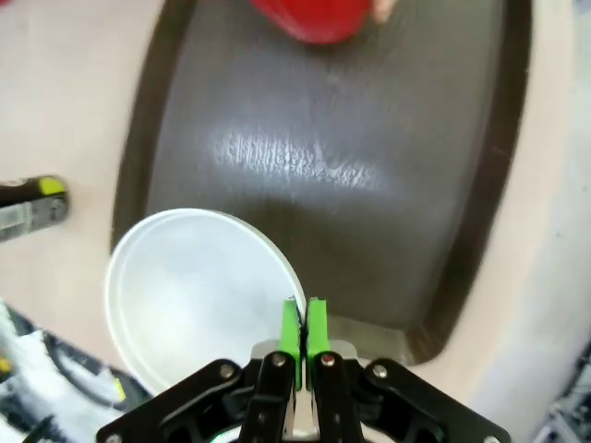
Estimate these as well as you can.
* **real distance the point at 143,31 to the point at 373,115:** 21.3cm
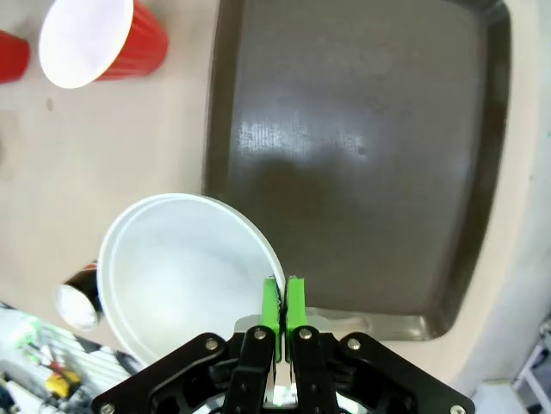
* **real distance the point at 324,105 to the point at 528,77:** 24.0cm
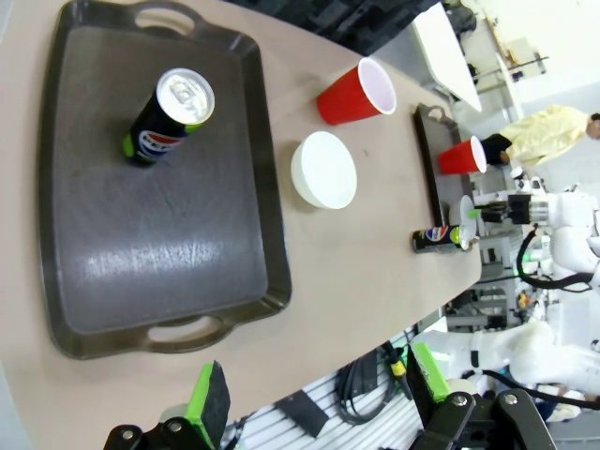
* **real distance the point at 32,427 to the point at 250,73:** 50.5cm
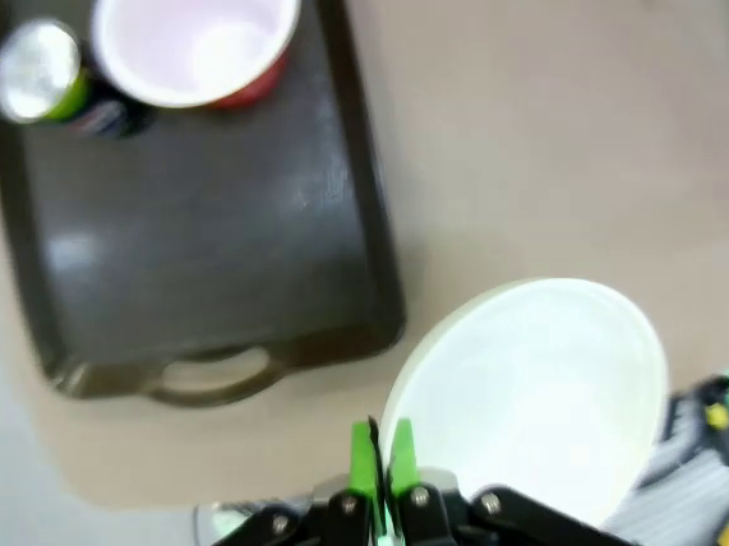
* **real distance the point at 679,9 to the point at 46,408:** 68.6cm
